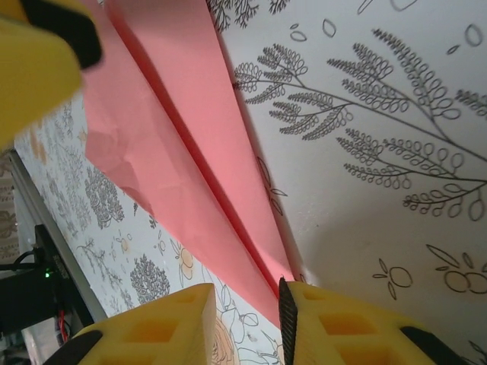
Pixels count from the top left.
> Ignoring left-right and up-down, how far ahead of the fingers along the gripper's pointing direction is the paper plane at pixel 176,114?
Close to 6.4 cm.
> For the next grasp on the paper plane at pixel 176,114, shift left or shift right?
I'm going with left.
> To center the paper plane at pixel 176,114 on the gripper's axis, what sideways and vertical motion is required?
It's 3.2 cm to the left and 4.3 cm up.
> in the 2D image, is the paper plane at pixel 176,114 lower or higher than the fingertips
In the 2D image, the paper plane at pixel 176,114 appears higher than the fingertips.
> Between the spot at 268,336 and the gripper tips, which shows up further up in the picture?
The gripper tips are further up in the picture.
